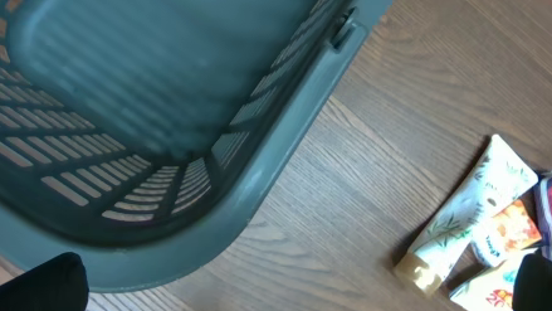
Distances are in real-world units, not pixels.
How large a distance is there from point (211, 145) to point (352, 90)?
17.9cm

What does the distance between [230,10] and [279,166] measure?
0.30m

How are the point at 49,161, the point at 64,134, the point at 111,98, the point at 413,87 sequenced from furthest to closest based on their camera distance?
1. the point at 413,87
2. the point at 111,98
3. the point at 64,134
4. the point at 49,161

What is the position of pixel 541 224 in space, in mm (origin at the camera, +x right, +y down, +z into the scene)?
(323, 84, 485)

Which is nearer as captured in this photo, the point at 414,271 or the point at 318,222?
the point at 414,271

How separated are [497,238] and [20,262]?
1.555 ft

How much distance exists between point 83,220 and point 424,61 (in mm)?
431

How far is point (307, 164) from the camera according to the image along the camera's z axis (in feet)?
1.55

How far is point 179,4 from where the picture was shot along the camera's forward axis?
430mm

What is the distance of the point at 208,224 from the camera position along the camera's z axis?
7.08 inches

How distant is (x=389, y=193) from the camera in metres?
0.48

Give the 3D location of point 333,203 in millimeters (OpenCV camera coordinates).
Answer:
(68, 55, 477)

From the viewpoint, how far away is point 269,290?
0.47m

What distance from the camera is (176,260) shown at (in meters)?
0.18

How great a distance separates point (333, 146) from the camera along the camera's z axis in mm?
477

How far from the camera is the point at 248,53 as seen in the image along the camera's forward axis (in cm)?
43.8

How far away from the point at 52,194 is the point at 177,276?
0.08m

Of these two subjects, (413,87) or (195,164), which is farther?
(413,87)

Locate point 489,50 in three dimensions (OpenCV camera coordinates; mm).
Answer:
(276, -134, 506)

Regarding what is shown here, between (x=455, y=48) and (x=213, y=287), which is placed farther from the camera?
(x=455, y=48)

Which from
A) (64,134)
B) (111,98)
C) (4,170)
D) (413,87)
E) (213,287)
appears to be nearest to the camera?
(4,170)

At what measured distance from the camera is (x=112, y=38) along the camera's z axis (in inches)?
16.62

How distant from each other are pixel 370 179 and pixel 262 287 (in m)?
0.17
